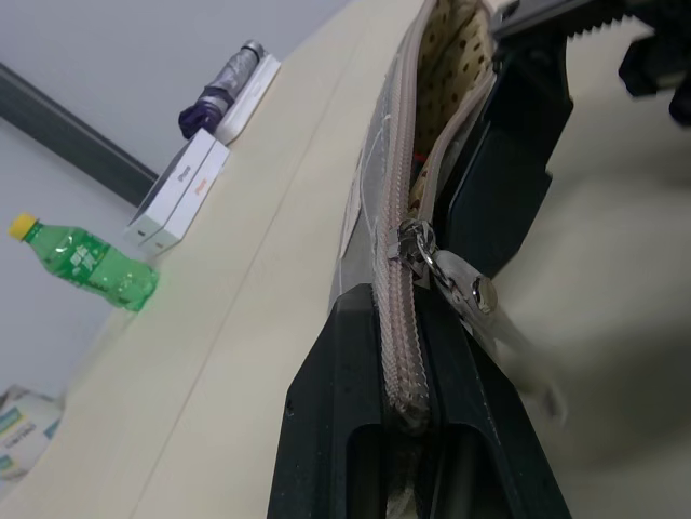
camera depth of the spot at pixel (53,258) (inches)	17.4
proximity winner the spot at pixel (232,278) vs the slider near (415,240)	slider near (415,240)
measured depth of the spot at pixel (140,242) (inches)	22.0
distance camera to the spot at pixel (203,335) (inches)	12.9
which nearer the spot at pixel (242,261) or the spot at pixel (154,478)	spot at pixel (154,478)
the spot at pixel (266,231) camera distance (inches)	13.9
